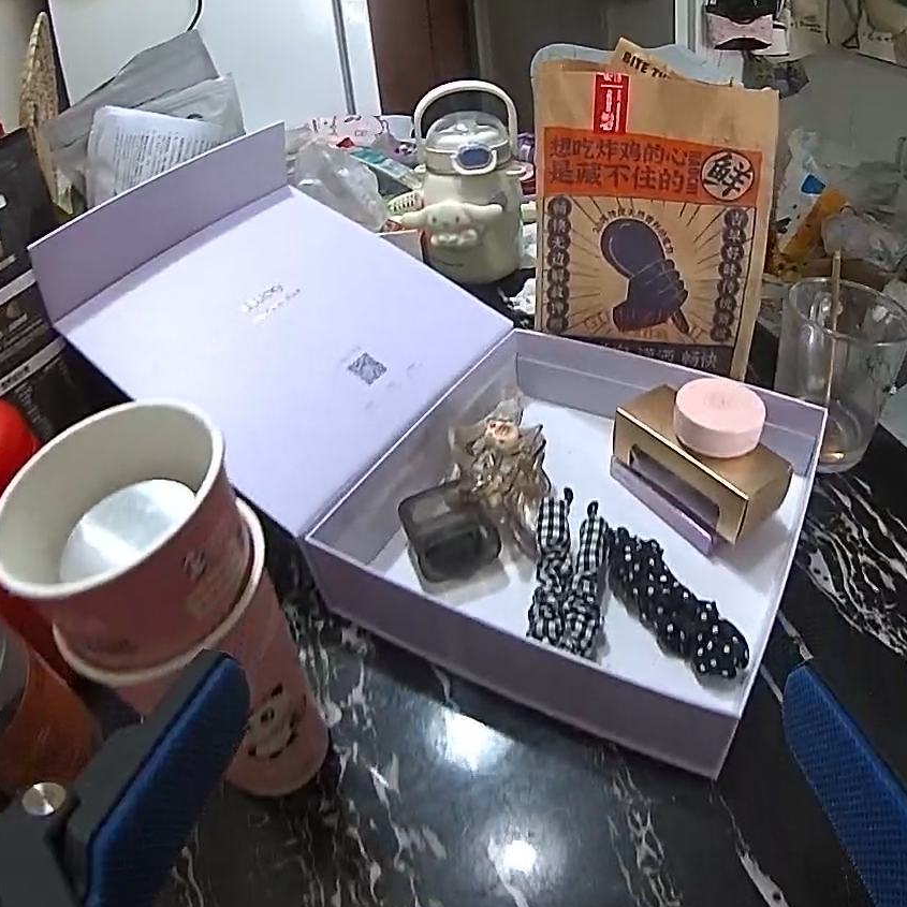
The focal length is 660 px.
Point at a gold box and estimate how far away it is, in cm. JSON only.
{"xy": [748, 484], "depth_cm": 32.5}
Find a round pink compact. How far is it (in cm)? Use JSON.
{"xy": [718, 417], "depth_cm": 33.3}
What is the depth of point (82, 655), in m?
0.172
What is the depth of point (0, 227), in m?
0.288
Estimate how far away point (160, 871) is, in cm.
6.9
